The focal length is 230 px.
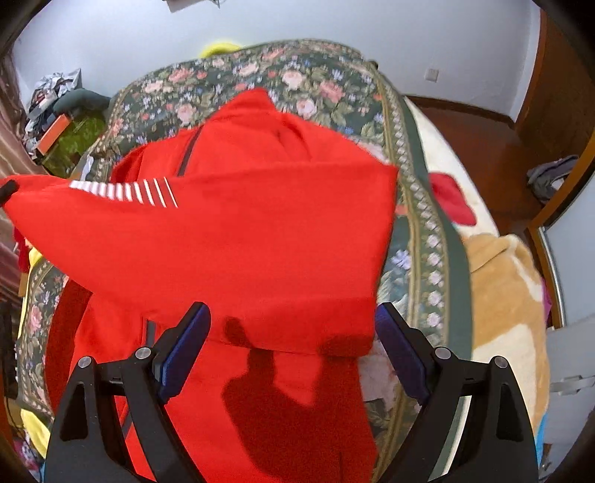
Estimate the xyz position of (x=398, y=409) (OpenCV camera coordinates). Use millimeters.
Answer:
(83, 127, 128)

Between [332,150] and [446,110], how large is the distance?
1.57 metres

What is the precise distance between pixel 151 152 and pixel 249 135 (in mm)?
198

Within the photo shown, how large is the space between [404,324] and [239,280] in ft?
0.42

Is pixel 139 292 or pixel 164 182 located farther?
pixel 164 182

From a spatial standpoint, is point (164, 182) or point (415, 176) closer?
point (164, 182)

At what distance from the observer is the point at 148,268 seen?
19.0cm

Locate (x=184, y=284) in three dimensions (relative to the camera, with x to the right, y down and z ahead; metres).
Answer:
(-0.092, 0.034, 0.181)

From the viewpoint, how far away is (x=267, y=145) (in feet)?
0.75

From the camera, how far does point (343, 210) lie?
197 mm

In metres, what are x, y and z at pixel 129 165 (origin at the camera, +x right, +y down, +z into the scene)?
(-0.301, -0.149, 0.331)

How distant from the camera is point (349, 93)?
33.5 cm

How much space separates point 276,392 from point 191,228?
161 mm

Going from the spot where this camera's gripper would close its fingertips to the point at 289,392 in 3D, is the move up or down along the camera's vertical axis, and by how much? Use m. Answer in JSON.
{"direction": "down", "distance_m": 0.066}

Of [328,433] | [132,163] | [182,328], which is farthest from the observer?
[132,163]

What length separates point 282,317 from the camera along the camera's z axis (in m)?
0.16

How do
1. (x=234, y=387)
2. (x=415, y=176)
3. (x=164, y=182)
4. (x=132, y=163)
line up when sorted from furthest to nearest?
(x=132, y=163), (x=415, y=176), (x=164, y=182), (x=234, y=387)

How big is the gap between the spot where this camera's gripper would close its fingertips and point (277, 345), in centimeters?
4.3

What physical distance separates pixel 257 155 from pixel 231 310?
0.521 ft

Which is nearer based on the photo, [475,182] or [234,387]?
[234,387]

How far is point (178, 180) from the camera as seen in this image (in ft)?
0.75

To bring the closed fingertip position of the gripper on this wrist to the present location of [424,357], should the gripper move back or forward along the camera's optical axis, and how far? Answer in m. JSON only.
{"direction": "back", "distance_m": 0.064}

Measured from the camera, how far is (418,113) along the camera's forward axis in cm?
33.8

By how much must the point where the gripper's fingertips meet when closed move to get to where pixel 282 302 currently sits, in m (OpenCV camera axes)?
(-0.007, 0.005, 0.034)

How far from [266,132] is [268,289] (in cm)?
17.3

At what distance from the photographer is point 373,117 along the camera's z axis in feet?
1.06

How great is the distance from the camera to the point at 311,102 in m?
0.33
